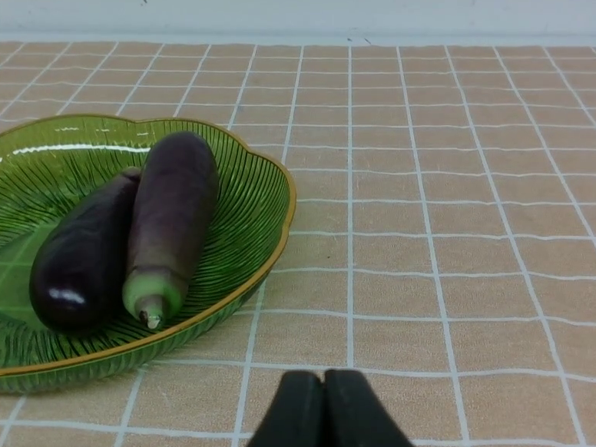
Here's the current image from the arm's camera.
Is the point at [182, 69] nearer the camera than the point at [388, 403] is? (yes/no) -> No.
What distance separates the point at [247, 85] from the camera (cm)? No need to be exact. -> 64 cm.
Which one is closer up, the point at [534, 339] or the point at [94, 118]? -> The point at [534, 339].
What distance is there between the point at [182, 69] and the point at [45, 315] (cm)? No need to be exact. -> 40 cm.
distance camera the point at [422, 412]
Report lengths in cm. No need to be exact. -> 31 cm.
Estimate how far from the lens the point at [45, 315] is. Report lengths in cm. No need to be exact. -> 33 cm.
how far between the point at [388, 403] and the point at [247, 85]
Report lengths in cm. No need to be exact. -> 40 cm.
